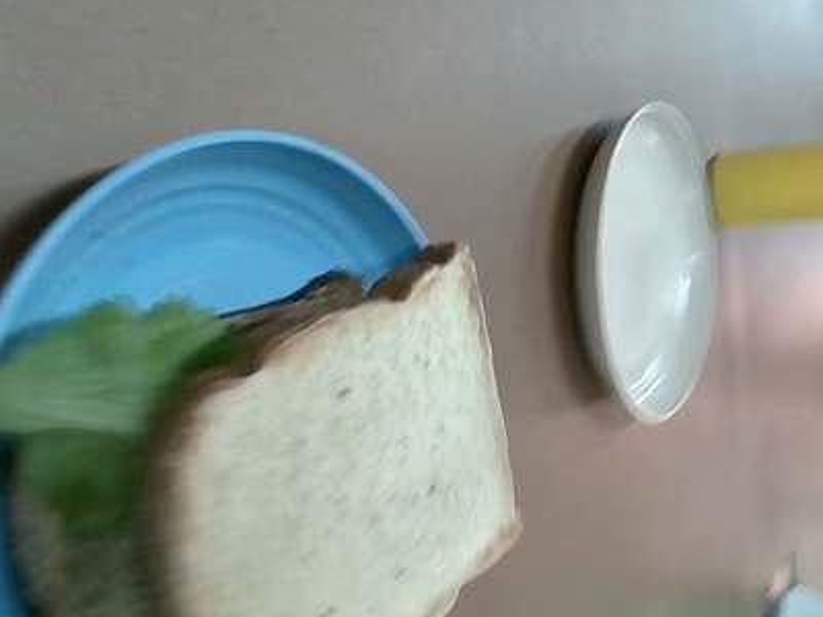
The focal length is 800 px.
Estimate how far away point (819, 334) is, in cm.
110.1
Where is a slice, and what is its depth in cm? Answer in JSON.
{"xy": [330, 488], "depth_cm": 21.1}
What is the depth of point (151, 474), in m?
0.18
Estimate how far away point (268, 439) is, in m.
0.19
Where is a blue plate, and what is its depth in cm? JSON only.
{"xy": [225, 219], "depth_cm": 24.6}
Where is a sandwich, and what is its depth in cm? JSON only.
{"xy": [260, 496], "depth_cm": 19.3}
